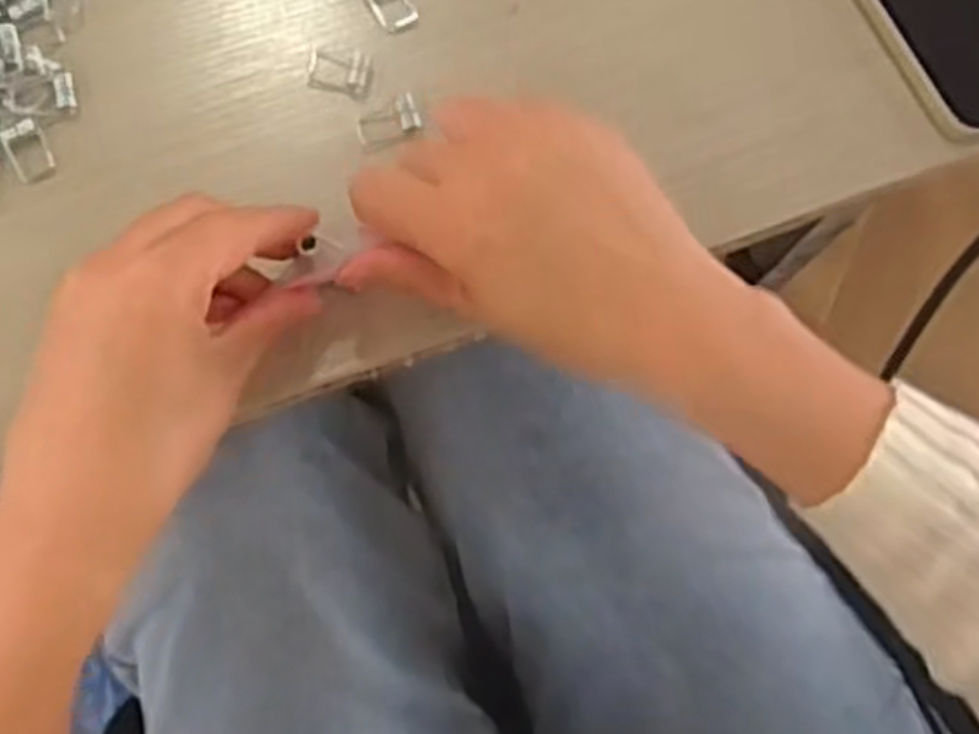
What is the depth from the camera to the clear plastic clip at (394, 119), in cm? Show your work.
Edges: (360, 140), (420, 109)
True size across the view ≈ 2.5 cm
Size in pixels = sqrt((420 - 360)^2 + (140 - 109)^2) = 68 px
Focal length ≈ 1140 px
Depth = focal length * true size / size in pixels = 1140 * 2.5 / 68 = 41.9 cm
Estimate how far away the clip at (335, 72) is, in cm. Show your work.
Edges: (306, 75), (373, 75)
True size across the view ≈ 2.5 cm
Size in pixels = 373 - 306 = 67 px
Depth = focal length * true size / size in pixels = 1140 * 2.5 / 67 = 42.5 cm
